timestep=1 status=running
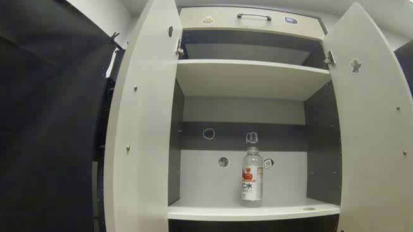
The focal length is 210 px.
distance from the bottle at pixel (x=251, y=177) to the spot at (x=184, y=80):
40.1 cm
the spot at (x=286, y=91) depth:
69.0 cm
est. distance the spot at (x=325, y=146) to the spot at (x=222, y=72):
41.0 cm
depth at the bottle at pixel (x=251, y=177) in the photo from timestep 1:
52.4 cm
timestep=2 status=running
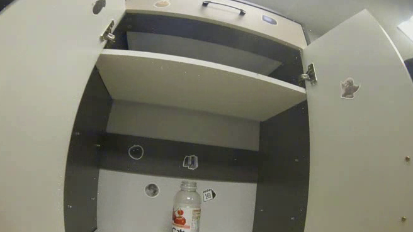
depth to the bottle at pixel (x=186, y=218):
35.5 cm
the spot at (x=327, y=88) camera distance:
36.9 cm
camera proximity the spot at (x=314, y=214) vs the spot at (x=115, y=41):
The spot at (x=314, y=214)
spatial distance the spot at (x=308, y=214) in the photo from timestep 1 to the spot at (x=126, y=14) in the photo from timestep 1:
277.5 cm
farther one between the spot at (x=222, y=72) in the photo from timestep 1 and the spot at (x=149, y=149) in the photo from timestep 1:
The spot at (x=222, y=72) in the photo from timestep 1
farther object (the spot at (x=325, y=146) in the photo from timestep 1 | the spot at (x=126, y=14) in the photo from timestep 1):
The spot at (x=126, y=14) in the photo from timestep 1
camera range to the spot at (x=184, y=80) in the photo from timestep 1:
65.1 cm
